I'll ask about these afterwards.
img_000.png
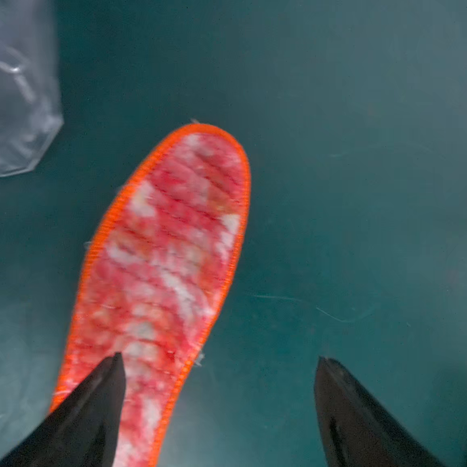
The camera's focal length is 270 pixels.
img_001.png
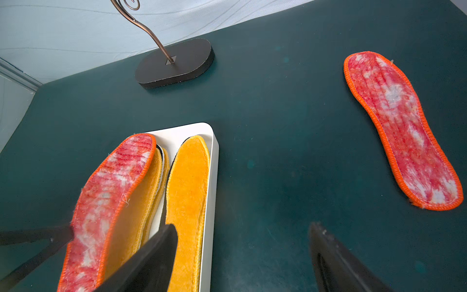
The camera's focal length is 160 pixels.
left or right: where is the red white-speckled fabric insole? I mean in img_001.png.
right
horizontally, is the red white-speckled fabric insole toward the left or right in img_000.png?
left
